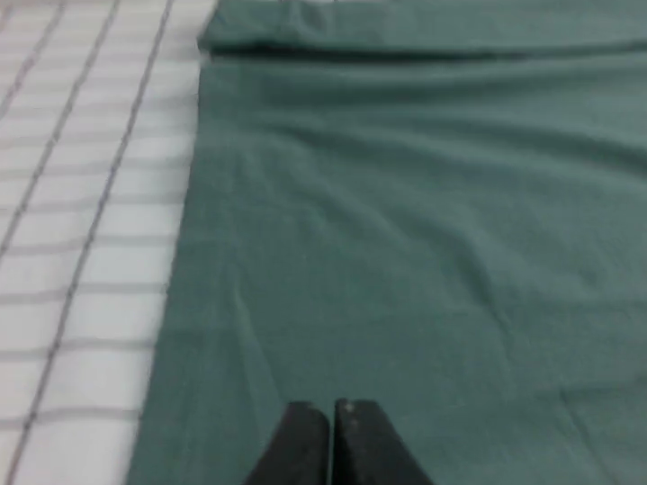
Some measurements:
<question>At what distance from the camera does pixel (228,387) appear?</question>
<answer>approximately 33.3 centimetres</answer>
<question>how about pixel (36,85), is it farther than 90 centimetres from the camera
Answer yes or no.</question>
<answer>no</answer>
<question>how far away is pixel (510,170) from pixel (36,85)</question>
<answer>approximately 34.5 centimetres</answer>
<question>Range to pixel (510,170)?</question>
<answer>approximately 45.1 centimetres</answer>
<question>Need to know the nearer one: pixel (148,44) or pixel (247,182).</question>
<answer>pixel (247,182)</answer>
